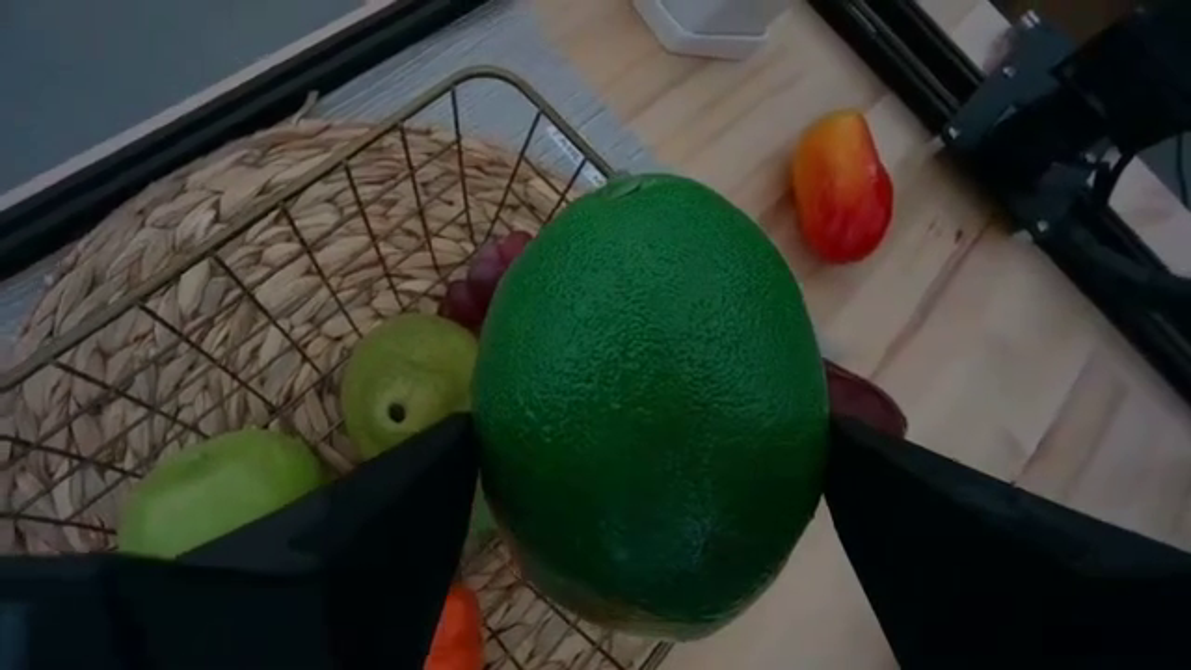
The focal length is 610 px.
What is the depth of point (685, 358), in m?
0.088
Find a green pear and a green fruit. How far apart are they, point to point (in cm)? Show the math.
Green pear: at (406, 375), depth ~ 25.1 cm
Green fruit: at (652, 384), depth ~ 8.7 cm
Offset across the image ~ 8.8 cm
Depth offset = 25.1 - 8.7 = 16.4 cm
Total distance = sqrt(offset across the image**2 + depth offset**2) = sqrt(8.8**2 + 16.4**2) = 18.6 cm
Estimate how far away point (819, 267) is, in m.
0.453
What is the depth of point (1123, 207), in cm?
56.5
